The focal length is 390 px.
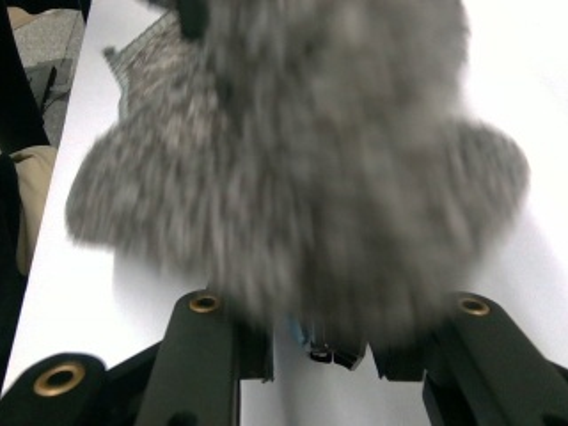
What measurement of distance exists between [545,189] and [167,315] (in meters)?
0.157

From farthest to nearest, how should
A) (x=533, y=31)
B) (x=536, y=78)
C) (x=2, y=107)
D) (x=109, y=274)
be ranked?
(x=2, y=107)
(x=533, y=31)
(x=536, y=78)
(x=109, y=274)

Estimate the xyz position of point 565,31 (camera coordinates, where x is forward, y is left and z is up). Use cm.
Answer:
(21.8, -15.8, 10.2)

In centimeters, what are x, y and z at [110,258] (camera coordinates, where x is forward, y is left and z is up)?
(14.6, 6.6, -1.7)

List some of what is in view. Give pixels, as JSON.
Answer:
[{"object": "sock", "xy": [291, 167]}]

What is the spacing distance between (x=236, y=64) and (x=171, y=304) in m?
0.099

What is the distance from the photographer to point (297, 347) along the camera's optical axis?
127 mm

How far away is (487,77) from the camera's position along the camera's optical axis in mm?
199

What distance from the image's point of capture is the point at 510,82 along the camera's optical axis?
0.196 metres

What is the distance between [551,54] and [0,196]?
0.355 meters

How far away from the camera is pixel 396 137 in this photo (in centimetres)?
6.1

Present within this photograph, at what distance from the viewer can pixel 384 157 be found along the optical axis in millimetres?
61

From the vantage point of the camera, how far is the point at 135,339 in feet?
0.422

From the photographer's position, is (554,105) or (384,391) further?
(554,105)

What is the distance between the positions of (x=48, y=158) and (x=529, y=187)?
0.321 metres

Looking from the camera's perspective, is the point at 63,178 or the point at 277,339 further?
the point at 63,178

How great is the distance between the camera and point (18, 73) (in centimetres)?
40.9

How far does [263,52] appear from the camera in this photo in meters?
0.056
